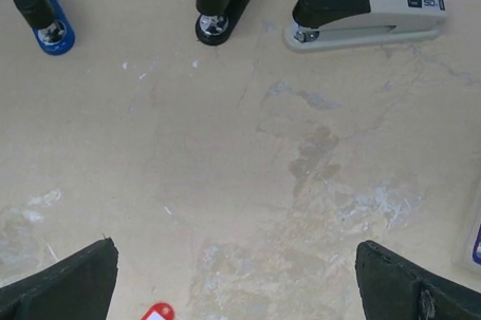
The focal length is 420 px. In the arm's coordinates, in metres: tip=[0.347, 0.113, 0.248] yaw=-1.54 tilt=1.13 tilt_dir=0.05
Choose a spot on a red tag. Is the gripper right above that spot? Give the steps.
Red tag: pixel (159, 317)
Where the gripper would land: (240, 284)
Offset right in the image ≈ -0.073 m
Offset up in the image ≈ -0.029 m
Image right, in the arm's axes = (cos(yaw), sin(yaw)) = (cos(-1.54), sin(-1.54)) = (0.031, -1.000)
Image up, in the arm's axes = (-sin(yaw), cos(yaw)) = (1.000, 0.031)
Move = offset right · image right + offset up · image up = -0.073 · (0.031, -1.000) + (-0.029) · (1.000, 0.031) = (-0.031, 0.072) m
New position = tip + move = (0.347, 0.113) + (-0.031, 0.072) = (0.316, 0.185) m
Length of the move = √((-0.031)² + 0.072²) = 0.078 m
Lined up (within 0.02 m)? 0.078 ≥ 0.02, so no
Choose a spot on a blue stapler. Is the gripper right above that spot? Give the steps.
Blue stapler: pixel (37, 4)
Where the gripper would land: (240, 284)
Offset right in the image ≈ -0.181 m
Offset up in the image ≈ 0.245 m
Image right, in the arm's axes = (cos(yaw), sin(yaw)) = (cos(-1.54), sin(-1.54)) = (0.031, -1.000)
Image up, in the arm's axes = (-sin(yaw), cos(yaw)) = (1.000, 0.031)
Move = offset right · image right + offset up · image up = -0.181 · (0.031, -1.000) + 0.245 · (1.000, 0.031) = (0.239, 0.189) m
New position = tip + move = (0.347, 0.113) + (0.239, 0.189) = (0.586, 0.302) m
Length of the move = √(0.239² + 0.189²) = 0.305 m
Lined up (within 0.02 m)? 0.305 ≥ 0.02, so no
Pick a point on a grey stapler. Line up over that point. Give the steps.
Grey stapler: pixel (335, 16)
Where the gripper would land: (240, 284)
Offset right in the image ≈ 0.087 m
Offset up in the image ≈ 0.234 m
Image right, in the arm's axes = (cos(yaw), sin(yaw)) = (cos(-1.54), sin(-1.54)) = (0.031, -1.000)
Image up, in the arm's axes = (-sin(yaw), cos(yaw)) = (1.000, 0.031)
Move = offset right · image right + offset up · image up = 0.087 · (0.031, -1.000) + 0.234 · (1.000, 0.031) = (0.237, -0.080) m
New position = tip + move = (0.347, 0.113) + (0.237, -0.080) = (0.584, 0.033) m
Length of the move = √(0.237² + (-0.080)²) = 0.250 m
Lined up to begin with (within 0.02 m)? 0.250 ≥ 0.02, so no
